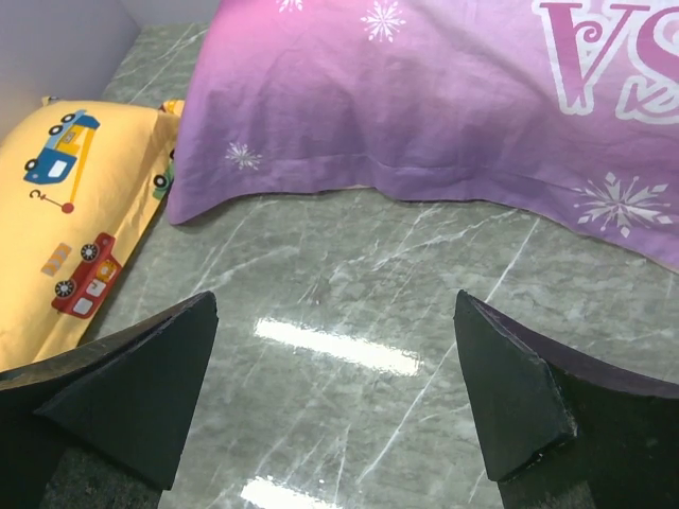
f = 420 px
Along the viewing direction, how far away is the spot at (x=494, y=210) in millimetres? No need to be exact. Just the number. 433
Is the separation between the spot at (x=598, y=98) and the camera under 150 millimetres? no
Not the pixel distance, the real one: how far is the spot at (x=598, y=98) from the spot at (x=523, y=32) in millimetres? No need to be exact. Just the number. 73
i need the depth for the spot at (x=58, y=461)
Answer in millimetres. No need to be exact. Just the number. 70
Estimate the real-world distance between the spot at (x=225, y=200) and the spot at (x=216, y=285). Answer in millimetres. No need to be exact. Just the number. 117
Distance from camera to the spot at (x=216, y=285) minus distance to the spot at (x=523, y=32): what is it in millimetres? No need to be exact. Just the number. 183
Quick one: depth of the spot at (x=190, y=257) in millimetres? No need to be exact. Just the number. 513
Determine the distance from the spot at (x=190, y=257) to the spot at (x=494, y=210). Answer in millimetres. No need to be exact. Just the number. 360
